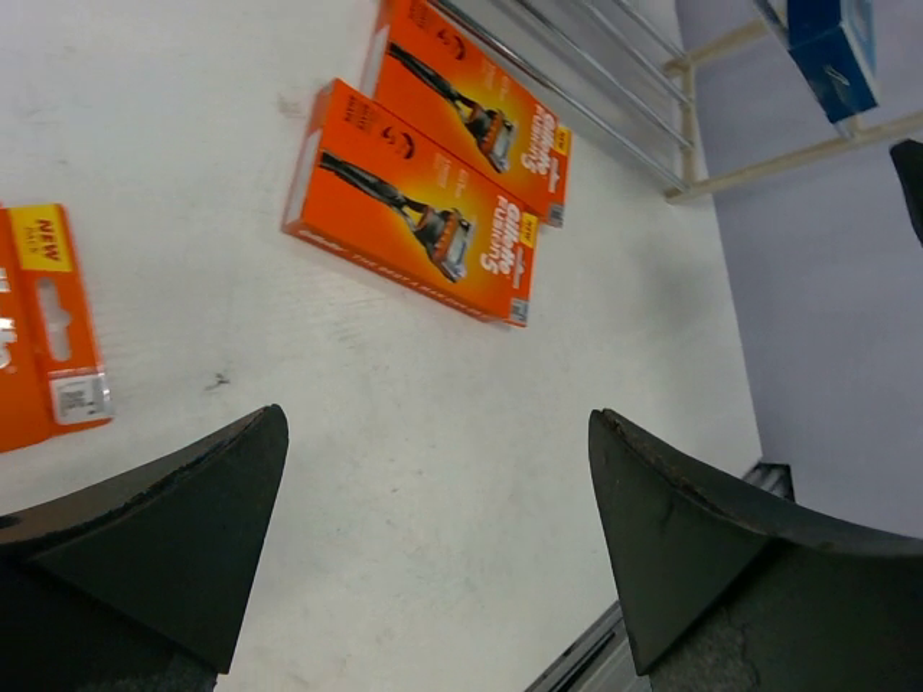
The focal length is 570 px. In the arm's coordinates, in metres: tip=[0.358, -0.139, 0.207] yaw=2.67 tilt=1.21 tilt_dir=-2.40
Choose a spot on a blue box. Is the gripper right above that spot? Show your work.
Blue box: pixel (831, 32)
Where the gripper would land: (201, 434)
Error right in the picture ≈ 0.315 m
Error up in the picture ≈ 0.275 m
Picture right, in the arm's axes = (cos(yaw), sin(yaw)) = (cos(2.67), sin(2.67)) = (-0.891, 0.454)
Picture up, in the arm's axes = (-sin(yaw), cos(yaw)) = (-0.454, -0.891)
Move = error right · picture right + error up · picture up = 0.315 · (-0.891, 0.454) + 0.275 · (-0.454, -0.891) = (-0.406, -0.102) m
Goal = tip + move = (0.358, -0.139) + (-0.406, -0.102) = (-0.048, -0.241) m
Length of the move = √((-0.406)² + (-0.102)²) = 0.419 m
Lined up (within 0.02 m)? 0.419 ≥ 0.02, so no
